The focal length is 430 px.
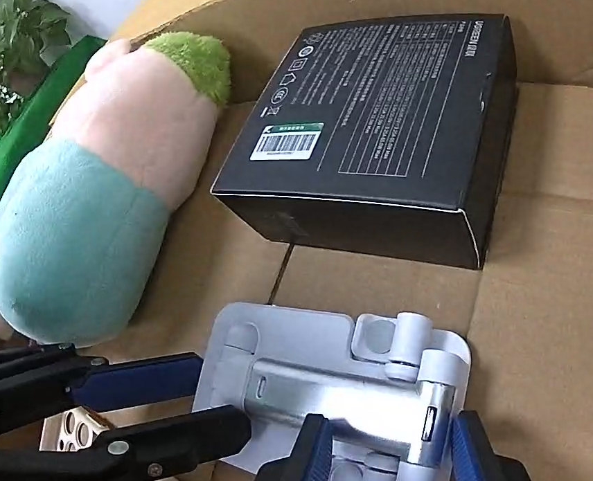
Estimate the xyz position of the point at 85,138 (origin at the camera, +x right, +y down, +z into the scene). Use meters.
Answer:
(-0.098, -0.049, 0.174)

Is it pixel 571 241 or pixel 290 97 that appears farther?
pixel 290 97

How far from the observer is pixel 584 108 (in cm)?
14.7

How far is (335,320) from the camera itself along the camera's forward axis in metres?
0.143

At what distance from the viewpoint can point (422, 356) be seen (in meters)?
0.118

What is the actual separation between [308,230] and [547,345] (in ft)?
0.326

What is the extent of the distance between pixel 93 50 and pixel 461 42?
1.101 m

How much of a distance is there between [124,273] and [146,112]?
0.072 m

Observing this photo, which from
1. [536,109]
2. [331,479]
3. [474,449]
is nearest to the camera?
[474,449]

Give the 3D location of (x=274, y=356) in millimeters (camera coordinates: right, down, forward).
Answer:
(-8, 41, 147)

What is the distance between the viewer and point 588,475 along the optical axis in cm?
9.0

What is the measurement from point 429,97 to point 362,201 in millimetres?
46

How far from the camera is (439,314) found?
143 millimetres

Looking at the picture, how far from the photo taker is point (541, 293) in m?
0.125

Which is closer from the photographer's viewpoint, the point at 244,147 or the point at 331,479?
the point at 331,479

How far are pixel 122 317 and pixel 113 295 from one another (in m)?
0.018

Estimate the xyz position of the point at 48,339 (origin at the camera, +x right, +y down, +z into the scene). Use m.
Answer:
(-0.119, 0.039, 0.171)

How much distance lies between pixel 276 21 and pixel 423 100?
0.116m

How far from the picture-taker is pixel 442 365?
0.112 m

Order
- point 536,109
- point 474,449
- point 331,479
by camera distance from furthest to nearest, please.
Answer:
point 536,109
point 331,479
point 474,449

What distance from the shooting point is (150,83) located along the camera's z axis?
0.608 ft

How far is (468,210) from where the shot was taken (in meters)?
0.117
